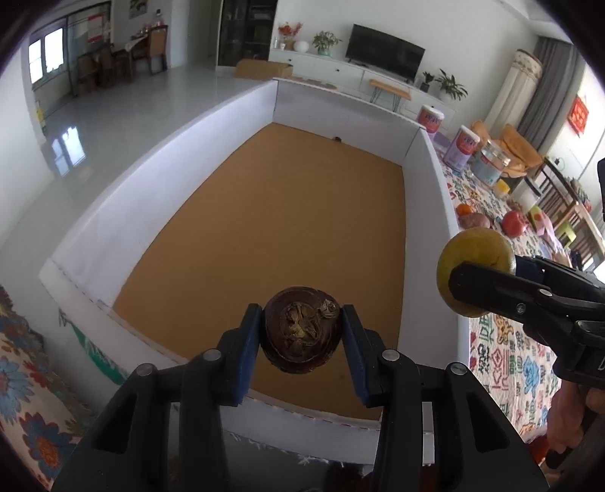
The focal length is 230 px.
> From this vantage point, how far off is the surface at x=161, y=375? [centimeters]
Around 6.1 cm.
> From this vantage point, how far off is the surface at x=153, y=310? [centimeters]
Around 18.9 cm.
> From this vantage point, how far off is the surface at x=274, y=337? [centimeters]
Around 9.4 cm.
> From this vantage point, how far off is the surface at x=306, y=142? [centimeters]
Around 39.5 cm.
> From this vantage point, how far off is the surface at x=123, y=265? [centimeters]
Around 18.7 cm.
